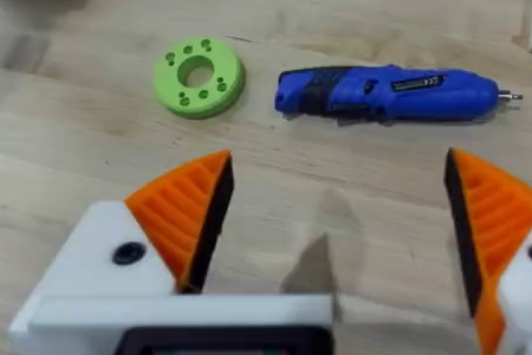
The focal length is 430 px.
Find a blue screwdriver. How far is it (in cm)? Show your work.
Position in the image: (382, 94)
Opposite edges: (277, 93), (511, 93)
Size in pixels = 511 - 277 = 234 px
Real size ≈ 22.1 cm
Depth = focal length * real size / size in pixels = 430 * 22.1 / 234 = 40.6 cm
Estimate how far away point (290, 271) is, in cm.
37.4
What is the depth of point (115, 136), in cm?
43.6
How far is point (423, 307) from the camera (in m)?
0.355
